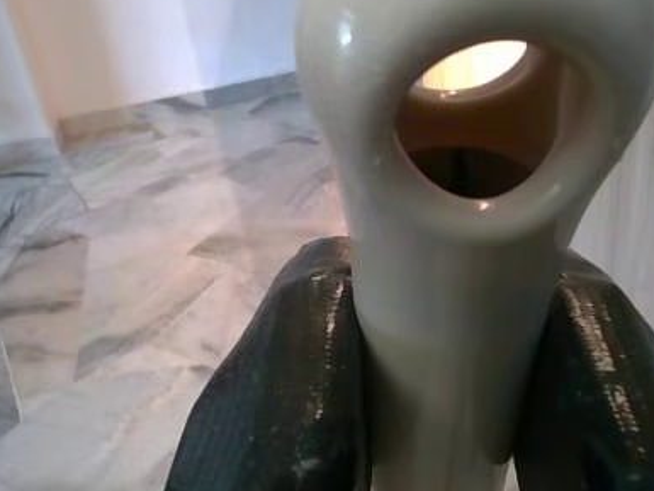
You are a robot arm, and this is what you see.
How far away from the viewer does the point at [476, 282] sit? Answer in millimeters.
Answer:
around 61 millimeters
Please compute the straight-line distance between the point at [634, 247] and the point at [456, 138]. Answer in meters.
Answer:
around 1.030 meters
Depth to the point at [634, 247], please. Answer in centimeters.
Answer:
around 99.7 centimeters
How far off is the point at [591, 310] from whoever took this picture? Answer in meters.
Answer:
around 0.071 meters
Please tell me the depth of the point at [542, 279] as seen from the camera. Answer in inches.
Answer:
around 2.5 inches
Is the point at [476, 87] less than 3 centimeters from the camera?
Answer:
no
